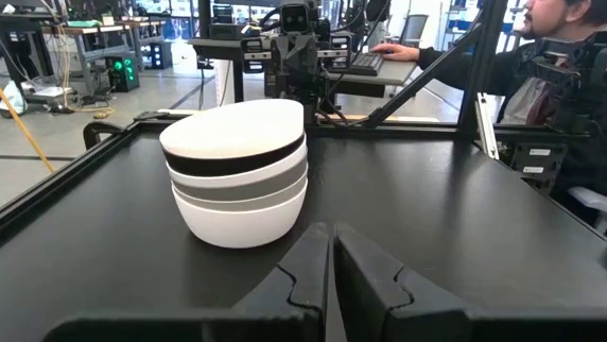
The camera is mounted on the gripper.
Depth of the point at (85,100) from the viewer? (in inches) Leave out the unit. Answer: 176.2
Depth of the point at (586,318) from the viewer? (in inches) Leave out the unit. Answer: 1.4
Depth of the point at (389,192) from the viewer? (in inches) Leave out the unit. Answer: 20.9
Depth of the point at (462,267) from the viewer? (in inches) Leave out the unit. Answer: 14.8
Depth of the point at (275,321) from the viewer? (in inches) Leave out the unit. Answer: 1.3
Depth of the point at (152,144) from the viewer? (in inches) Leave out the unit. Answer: 26.5
